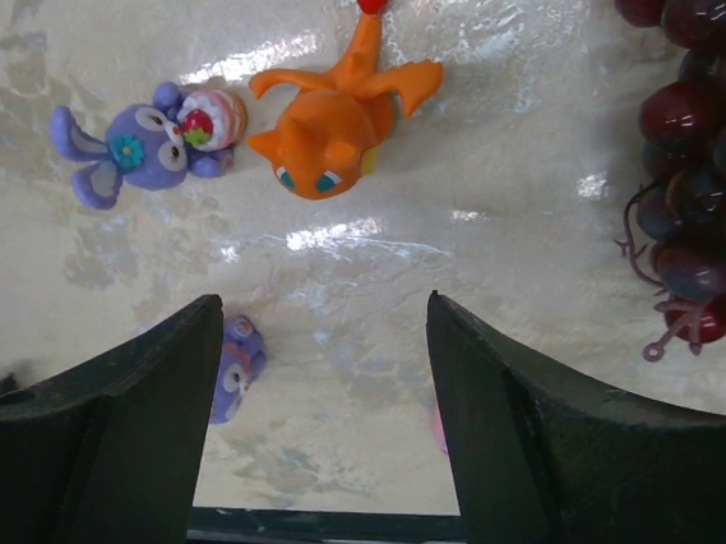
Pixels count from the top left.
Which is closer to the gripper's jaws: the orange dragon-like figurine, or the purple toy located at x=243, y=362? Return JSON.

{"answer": "orange dragon-like figurine"}

